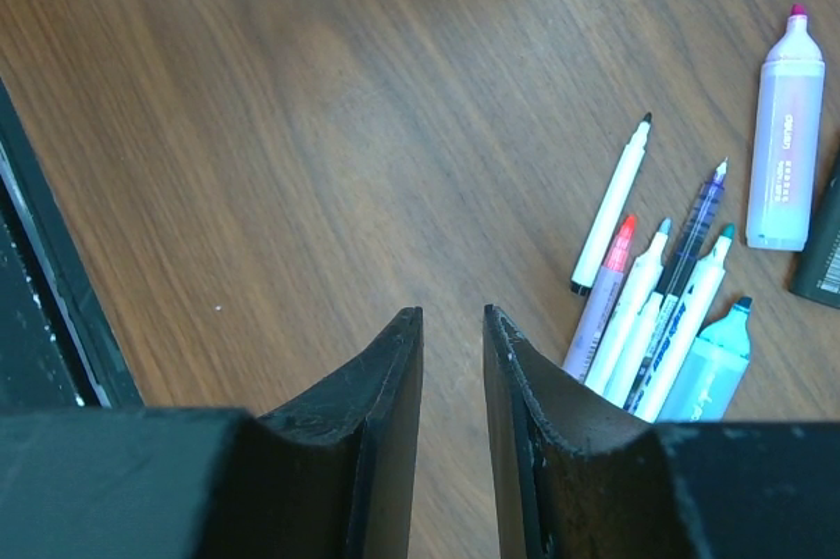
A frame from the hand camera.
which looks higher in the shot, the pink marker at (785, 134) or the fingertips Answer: the pink marker at (785, 134)
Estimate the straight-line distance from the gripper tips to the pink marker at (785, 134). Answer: 171 millimetres
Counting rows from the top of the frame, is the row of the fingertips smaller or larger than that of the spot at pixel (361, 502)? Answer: smaller
